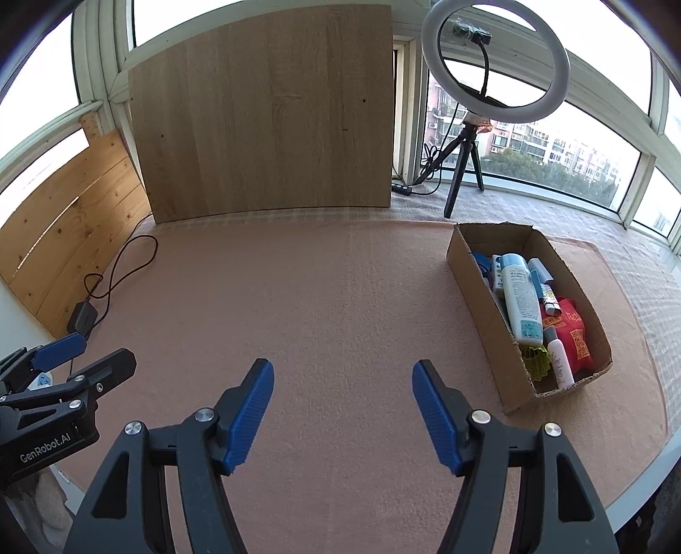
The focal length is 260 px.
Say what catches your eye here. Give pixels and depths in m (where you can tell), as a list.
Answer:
- wooden board [264,115]: 0.370 m
- red pouch [575,337]
- pink cloth [341,307]: 0.331 m
- cardboard box [481,298]: 0.278 m
- white bottle [522,298]: 0.243 m
- ring light [496,60]

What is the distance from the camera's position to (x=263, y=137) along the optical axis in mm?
397

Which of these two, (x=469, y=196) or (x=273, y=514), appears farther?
(x=469, y=196)

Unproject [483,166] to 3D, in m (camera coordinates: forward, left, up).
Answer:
(0.543, -0.364, 0.330)

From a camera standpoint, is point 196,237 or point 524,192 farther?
point 524,192

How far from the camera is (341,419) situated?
0.242 meters

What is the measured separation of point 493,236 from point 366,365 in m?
0.277

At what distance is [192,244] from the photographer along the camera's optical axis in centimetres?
43.7

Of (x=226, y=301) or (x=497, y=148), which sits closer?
(x=226, y=301)

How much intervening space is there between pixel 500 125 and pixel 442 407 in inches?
27.12

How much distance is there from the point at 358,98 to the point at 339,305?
343mm

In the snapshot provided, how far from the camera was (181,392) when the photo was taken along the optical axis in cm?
25.8

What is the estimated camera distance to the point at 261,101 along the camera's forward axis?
13.85 inches

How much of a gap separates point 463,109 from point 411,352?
51.8 cm

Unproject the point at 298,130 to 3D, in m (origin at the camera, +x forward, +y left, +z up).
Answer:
(0.390, 0.075, 0.288)

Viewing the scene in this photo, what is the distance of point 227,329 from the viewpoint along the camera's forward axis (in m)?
0.315

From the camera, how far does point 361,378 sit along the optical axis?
10.63 inches

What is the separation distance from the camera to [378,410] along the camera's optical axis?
24.6 centimetres
